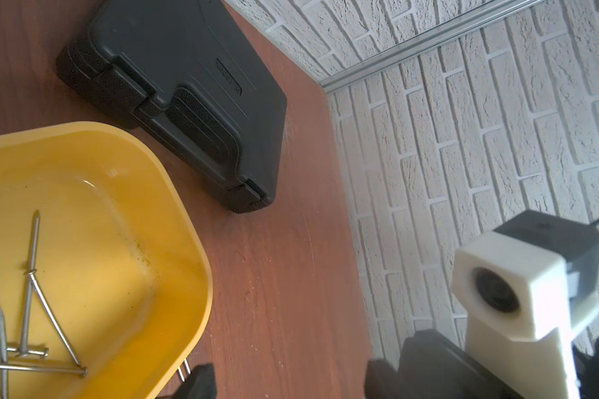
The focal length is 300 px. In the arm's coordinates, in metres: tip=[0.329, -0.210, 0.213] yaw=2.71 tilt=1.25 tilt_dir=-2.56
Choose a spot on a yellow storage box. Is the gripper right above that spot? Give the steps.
Yellow storage box: at (132, 205)
Going straight down, the gripper lands at: (30, 367)
Error right in the image ~ 0.027 m
Error up in the image ~ 0.113 m
Image right, in the arm's axes = (cos(yaw), sin(yaw)) = (cos(2.71), sin(2.71)) = (-0.908, 0.418)
Image up, in the arm's axes = (-sin(yaw), cos(yaw)) = (-0.418, -0.908)
Move = error right * image right + error up * image up = 0.027 * (-0.908, 0.418) + 0.113 * (-0.418, -0.908) = (-0.072, -0.091) m
Target = tip + move = (0.329, -0.210) + (-0.072, -0.091) = (0.257, -0.301) m
Length of the move = sqrt((-0.072)**2 + (-0.091)**2) = 0.116 m
Lined up (within 0.02 m)? 0.116 >= 0.02, so no
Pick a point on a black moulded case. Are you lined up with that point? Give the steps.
Black moulded case: at (178, 58)
Going straight down, the gripper lands at: (30, 367)
Error right in the image ~ 0.011 m
Error up in the image ~ 0.232 m
Image right, in the arm's axes = (cos(yaw), sin(yaw)) = (cos(2.71), sin(2.71)) = (-0.908, 0.418)
Image up, in the arm's axes = (-sin(yaw), cos(yaw)) = (-0.418, -0.908)
Move = error right * image right + error up * image up = 0.011 * (-0.908, 0.418) + 0.232 * (-0.418, -0.908) = (-0.107, -0.206) m
Target = tip + move = (0.329, -0.210) + (-0.107, -0.206) = (0.222, -0.416) m
Length of the move = sqrt((-0.107)**2 + (-0.206)**2) = 0.232 m
Lined up (within 0.02 m)? 0.232 >= 0.02, so no
